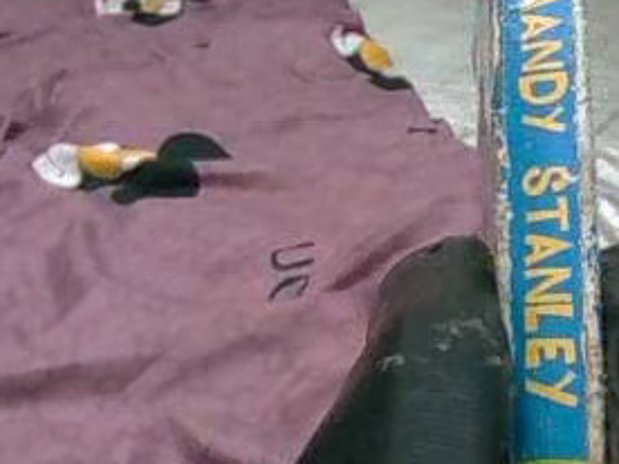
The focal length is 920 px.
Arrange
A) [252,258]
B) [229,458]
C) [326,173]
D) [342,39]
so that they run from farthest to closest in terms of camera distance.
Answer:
1. [342,39]
2. [326,173]
3. [252,258]
4. [229,458]

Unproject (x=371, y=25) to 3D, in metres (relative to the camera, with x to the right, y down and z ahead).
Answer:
(0.074, -0.242, 1.076)

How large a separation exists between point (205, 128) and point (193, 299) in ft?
0.856

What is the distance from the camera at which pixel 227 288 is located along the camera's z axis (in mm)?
461

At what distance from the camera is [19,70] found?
32.64 inches

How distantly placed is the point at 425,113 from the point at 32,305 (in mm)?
369

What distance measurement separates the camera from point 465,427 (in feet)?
0.198

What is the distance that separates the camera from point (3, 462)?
0.351 m

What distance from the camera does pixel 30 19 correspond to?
95.2 cm

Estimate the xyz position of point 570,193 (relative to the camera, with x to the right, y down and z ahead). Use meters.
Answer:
(0.021, -0.003, 0.071)

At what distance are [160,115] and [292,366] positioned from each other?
37.5 cm

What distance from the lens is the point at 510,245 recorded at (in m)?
0.071

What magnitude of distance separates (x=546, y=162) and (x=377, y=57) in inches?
30.31

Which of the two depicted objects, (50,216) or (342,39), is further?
(342,39)

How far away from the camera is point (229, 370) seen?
38.8 cm

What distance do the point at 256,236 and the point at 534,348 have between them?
1.474ft

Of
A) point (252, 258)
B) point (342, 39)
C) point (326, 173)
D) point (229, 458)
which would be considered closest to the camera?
point (229, 458)

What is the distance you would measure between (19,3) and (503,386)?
0.992 meters

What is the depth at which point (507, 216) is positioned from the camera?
0.072m

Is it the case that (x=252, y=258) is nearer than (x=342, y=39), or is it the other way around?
(x=252, y=258)

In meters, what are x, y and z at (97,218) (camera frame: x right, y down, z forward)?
(-0.120, -0.008, 0.559)

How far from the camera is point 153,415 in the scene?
0.369 meters
